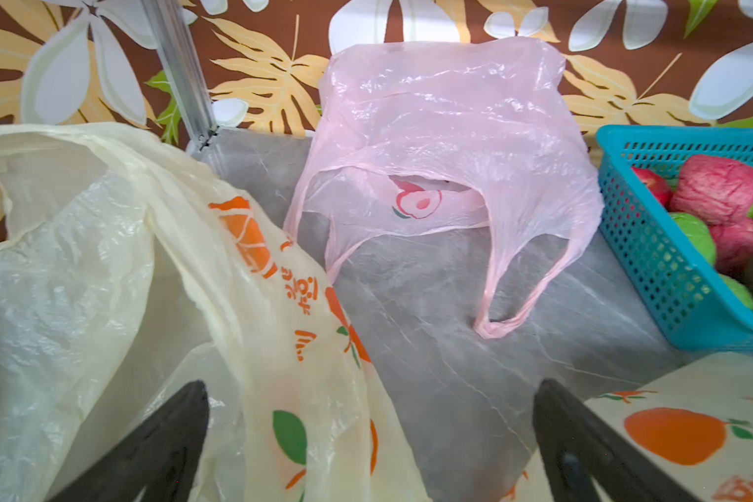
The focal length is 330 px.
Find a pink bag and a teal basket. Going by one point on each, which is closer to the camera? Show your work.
Pink bag: at (448, 144), depth ≈ 38.6 cm
Teal basket: at (701, 317), depth ≈ 29.5 cm
Depths: 29.5 < 38.6
Closer: teal basket
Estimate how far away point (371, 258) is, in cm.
39.7
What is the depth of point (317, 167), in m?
0.394
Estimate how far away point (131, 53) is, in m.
0.438
